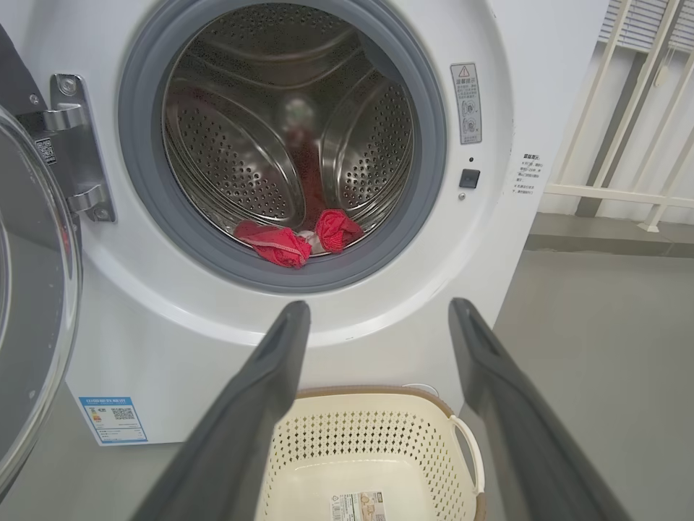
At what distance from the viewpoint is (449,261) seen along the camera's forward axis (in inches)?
18.47

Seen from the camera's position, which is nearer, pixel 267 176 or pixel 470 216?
pixel 470 216

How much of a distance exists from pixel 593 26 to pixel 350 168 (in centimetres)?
47.4

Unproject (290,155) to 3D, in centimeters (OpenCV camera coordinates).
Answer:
(-11.5, -21.4, 74.6)

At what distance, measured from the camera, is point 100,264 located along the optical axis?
1.357ft

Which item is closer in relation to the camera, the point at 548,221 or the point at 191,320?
the point at 191,320

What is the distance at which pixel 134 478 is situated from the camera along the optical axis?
0.543 metres

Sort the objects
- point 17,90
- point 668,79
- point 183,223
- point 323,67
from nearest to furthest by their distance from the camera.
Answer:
point 17,90 → point 183,223 → point 323,67 → point 668,79

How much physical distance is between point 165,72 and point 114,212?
0.157 metres

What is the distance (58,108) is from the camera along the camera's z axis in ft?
1.127

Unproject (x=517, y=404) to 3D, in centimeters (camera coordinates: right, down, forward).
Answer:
(3.4, 2.8, 6.4)

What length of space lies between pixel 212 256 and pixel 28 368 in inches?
8.13

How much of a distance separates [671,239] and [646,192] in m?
0.242

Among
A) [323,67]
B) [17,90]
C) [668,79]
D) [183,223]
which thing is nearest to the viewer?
[17,90]

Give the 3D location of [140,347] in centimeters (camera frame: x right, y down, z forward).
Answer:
(-26.8, 11.4, 47.0)

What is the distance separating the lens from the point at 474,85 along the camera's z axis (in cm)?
36.8

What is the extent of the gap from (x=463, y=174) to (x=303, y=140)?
0.411 meters

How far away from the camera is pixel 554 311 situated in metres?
1.033

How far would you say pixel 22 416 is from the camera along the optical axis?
0.839 ft

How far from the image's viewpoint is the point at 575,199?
1.617 m

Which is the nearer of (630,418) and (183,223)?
(183,223)

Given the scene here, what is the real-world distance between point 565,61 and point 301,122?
486 mm

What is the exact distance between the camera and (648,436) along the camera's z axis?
25.16 inches
